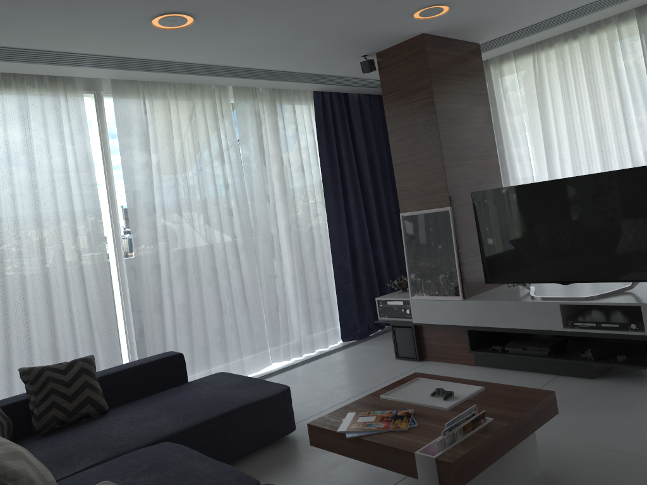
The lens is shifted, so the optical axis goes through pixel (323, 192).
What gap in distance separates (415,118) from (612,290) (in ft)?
6.08

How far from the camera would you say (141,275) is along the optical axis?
428 cm

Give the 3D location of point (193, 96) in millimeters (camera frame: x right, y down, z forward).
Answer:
(-1125, -836, 4836)

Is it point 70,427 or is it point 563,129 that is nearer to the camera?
point 70,427

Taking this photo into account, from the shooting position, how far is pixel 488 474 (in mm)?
2222

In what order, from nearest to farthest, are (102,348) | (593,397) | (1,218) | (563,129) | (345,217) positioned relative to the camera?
(593,397), (1,218), (102,348), (563,129), (345,217)

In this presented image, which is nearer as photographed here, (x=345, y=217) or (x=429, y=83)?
(x=429, y=83)

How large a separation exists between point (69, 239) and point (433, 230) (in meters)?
2.71

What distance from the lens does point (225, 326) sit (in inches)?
185

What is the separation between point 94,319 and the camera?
408cm

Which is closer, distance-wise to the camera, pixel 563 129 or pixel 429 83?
pixel 429 83

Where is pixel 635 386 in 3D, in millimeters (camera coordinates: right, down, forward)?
(1860, 1152, 3323)

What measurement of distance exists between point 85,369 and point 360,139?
3.67 metres

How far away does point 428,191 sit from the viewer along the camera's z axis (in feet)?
14.3

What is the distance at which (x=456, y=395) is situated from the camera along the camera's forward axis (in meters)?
2.63

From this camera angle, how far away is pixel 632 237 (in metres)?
3.43

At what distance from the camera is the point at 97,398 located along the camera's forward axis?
10.5 feet

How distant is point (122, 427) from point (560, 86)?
438cm

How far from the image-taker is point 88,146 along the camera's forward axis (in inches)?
165

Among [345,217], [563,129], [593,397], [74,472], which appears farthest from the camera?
[345,217]

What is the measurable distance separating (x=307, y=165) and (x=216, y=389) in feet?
8.69

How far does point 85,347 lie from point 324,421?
2.25 m

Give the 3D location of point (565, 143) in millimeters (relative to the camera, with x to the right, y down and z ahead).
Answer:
(2203, -453, 5087)
